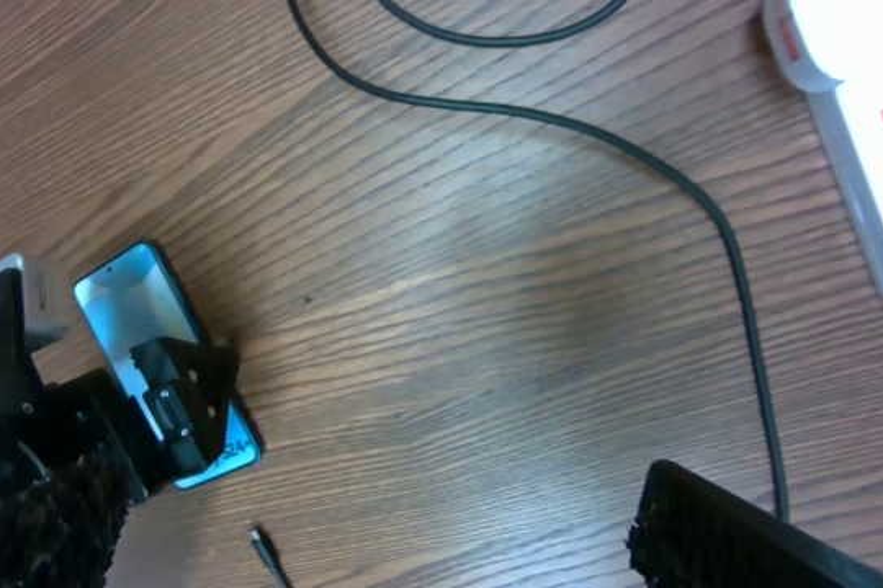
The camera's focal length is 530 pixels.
gripper to the phone: go left or go right? Left.
How far away along the pointing direction is the phone from the gripper fingertips? 23.4 cm.
